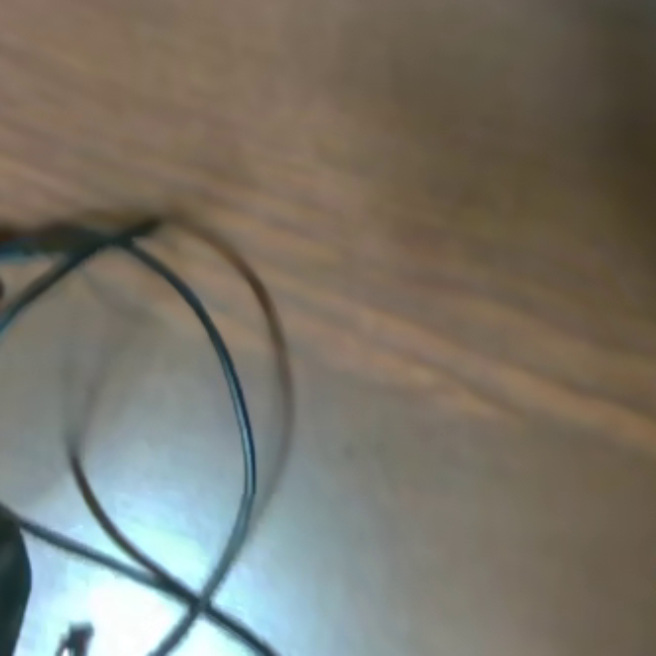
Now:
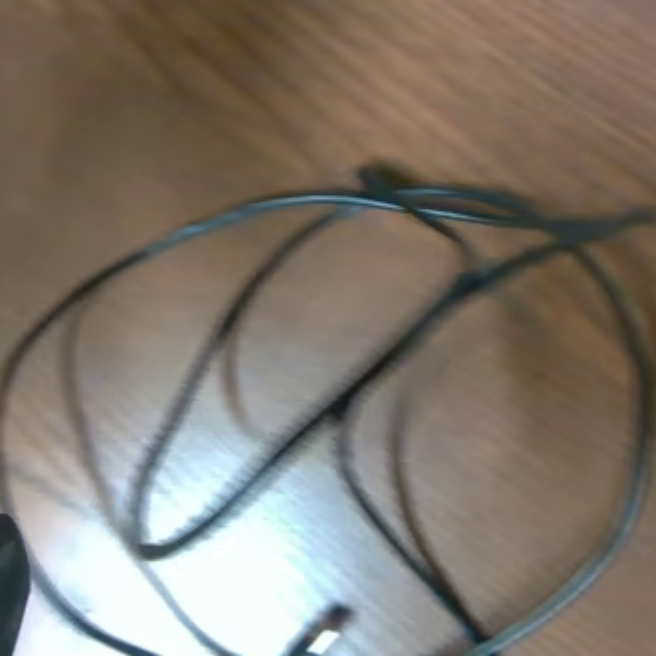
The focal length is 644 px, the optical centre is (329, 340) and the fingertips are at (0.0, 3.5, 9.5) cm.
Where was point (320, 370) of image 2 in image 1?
out of view
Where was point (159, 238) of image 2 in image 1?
out of view
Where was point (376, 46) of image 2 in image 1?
out of view
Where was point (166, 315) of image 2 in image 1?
out of view
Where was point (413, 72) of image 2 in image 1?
out of view
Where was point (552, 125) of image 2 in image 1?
[118, 143]
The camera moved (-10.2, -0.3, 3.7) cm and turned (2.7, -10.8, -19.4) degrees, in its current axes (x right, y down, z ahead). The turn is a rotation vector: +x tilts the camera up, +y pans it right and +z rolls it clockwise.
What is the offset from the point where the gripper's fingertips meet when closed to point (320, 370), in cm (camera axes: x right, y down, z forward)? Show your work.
In image 1: out of view, so can't triangulate
Depth ≈ 27.6 cm
Right of the camera = (x − centre x) × depth ÷ focal length = (320 − 329) × 27.6 ÷ 644 = -0.4 cm
Down from the camera = (y − centre y) × depth ÷ focal length = (370 − 340) × 27.6 ÷ 644 = 1.3 cm
Offset = (right, down, depth) − fingertips = (-0.4, 1.3, 27.6) − (0.0, 3.5, 9.5) = (-0.4, -2.2, 18.1) cm
Would closing now pinch that exact spot? no
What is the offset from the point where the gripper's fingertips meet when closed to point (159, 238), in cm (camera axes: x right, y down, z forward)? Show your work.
In image 1: out of view, so can't triangulate
Depth ≈ 29.5 cm
Right of the camera = (x − centre x) × depth ÷ focal length = (159 − 329) × 29.5 ÷ 644 = -7.8 cm
Down from the camera = (y − centre y) × depth ÷ focal length = (238 − 340) × 29.5 ÷ 644 = -4.7 cm
Offset = (right, down, depth) − fingertips = (-7.8, -4.7, 29.5) − (0.0, 3.5, 9.5) = (-7.8, -8.2, 20.0) cm
Would closing now pinch that exact spot? no
